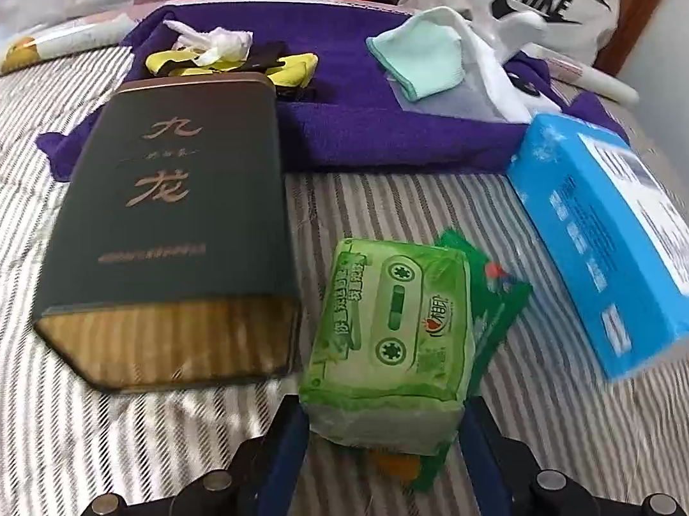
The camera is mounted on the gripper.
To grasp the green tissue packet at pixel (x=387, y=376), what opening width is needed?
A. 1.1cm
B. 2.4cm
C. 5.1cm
C. 5.1cm

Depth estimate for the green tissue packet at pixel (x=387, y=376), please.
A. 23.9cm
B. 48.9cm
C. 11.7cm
C. 11.7cm

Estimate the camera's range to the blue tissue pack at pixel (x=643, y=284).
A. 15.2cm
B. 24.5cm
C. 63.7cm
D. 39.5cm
A. 15.2cm

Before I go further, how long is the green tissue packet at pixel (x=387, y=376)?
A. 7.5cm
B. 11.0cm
A. 7.5cm

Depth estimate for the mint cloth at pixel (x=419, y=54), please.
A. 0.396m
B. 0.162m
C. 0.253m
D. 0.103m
C. 0.253m

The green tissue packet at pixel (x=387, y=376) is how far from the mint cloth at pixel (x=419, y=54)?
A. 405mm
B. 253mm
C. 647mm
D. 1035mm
B. 253mm

